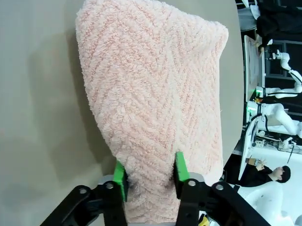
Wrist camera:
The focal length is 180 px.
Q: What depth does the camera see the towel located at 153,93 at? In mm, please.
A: It's roughly 124 millimeters from the lens.
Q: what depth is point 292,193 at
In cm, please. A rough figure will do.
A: Roughly 216 centimeters from the viewpoint.
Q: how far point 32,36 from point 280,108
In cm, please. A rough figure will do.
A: roughly 185 centimeters
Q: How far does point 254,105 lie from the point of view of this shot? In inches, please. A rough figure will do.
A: Somewhere near 58 inches.
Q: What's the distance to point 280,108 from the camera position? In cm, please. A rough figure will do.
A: 138 centimeters, roughly.
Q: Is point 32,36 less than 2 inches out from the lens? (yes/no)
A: no
